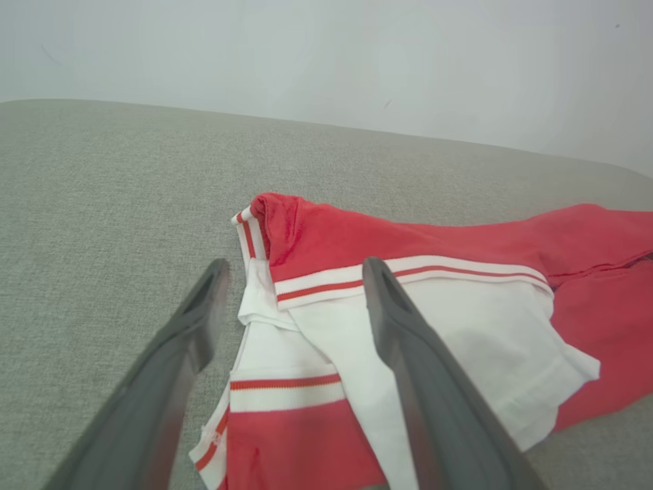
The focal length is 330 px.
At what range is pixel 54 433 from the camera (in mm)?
123

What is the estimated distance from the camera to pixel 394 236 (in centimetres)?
20.7

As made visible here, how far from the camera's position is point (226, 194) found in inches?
10.10

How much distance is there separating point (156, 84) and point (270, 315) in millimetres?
574

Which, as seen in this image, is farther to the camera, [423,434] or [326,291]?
[326,291]

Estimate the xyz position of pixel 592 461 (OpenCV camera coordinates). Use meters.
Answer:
(0.135, 0.109, 0.167)

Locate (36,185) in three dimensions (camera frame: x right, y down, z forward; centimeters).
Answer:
(-22.0, -4.6, 22.7)

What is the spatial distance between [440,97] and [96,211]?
634 mm

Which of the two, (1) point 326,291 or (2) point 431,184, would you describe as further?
(2) point 431,184

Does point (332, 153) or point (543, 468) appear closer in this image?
point (543, 468)

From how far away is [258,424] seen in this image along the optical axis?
0.136 metres

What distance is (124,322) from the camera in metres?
0.163

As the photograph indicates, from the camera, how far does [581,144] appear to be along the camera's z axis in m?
0.763

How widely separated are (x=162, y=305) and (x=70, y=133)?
254 millimetres

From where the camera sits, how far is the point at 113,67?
1.748 feet

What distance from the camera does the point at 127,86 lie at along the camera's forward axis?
552 mm

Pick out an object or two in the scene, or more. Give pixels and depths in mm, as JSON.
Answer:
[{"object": "striped cuff", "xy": [285, 390], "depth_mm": 144}]

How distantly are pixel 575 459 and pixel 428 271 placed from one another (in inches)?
4.62
